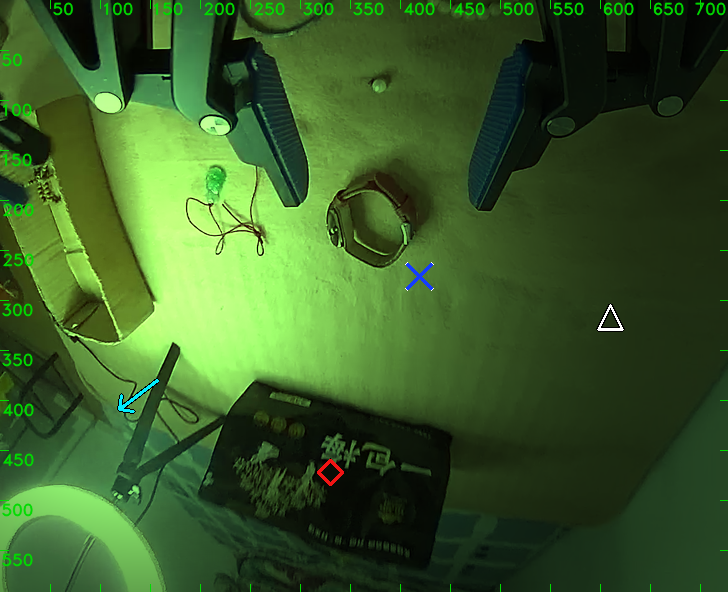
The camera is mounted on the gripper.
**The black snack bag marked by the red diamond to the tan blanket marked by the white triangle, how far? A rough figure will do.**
285 millimetres

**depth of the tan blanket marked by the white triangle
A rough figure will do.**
244 millimetres

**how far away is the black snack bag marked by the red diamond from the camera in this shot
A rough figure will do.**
343 millimetres

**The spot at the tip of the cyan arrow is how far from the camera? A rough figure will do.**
655 millimetres

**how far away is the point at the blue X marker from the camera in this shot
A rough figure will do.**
277 millimetres

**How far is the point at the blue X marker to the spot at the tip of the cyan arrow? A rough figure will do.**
712 millimetres

